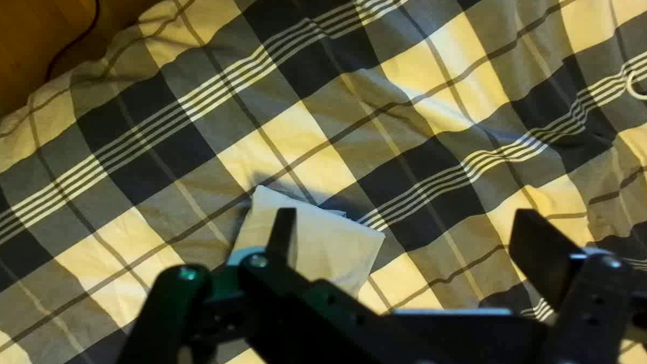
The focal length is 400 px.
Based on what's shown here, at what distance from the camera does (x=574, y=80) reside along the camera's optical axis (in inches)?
24.49

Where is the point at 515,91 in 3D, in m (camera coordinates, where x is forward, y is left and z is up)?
(0.611, -0.296, 0.140)

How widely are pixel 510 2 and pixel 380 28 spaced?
0.621 feet

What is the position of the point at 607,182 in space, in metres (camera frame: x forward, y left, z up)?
(0.631, -0.452, 0.000)

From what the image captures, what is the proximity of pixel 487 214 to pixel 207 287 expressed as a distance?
0.63 meters

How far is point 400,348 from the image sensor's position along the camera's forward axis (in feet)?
0.24

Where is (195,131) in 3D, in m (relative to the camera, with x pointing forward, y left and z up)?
(0.607, 0.195, 0.077)

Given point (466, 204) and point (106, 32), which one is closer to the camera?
point (466, 204)

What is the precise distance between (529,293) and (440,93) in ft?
1.30

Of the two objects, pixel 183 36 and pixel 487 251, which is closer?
pixel 183 36

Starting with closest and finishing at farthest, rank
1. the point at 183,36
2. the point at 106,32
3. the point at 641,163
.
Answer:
1. the point at 183,36
2. the point at 641,163
3. the point at 106,32

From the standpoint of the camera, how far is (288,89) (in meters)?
0.59

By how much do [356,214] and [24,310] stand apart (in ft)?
1.87

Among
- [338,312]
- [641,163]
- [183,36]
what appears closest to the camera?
[338,312]

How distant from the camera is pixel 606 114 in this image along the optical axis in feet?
2.09

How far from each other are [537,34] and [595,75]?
0.13 metres

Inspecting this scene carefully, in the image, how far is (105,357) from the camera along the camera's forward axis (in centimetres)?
68.2

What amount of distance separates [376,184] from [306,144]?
130 mm

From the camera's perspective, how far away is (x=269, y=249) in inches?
5.00

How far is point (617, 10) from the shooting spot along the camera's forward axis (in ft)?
1.94

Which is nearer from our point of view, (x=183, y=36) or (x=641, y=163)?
(x=183, y=36)

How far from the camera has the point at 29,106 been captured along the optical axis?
66.4 centimetres

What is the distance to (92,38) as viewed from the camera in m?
1.13
